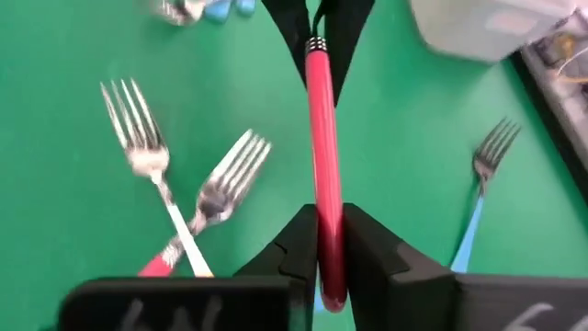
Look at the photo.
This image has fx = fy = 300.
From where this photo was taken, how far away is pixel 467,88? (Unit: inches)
13.4 in or so.
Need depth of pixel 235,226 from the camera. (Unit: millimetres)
About 205 mm.
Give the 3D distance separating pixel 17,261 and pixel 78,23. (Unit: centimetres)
My estimate is 17.9 cm.
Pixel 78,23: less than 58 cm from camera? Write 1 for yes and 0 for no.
1
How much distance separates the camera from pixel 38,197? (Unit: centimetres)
It's 17.8 cm away.
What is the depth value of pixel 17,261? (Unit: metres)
0.164 m from the camera.
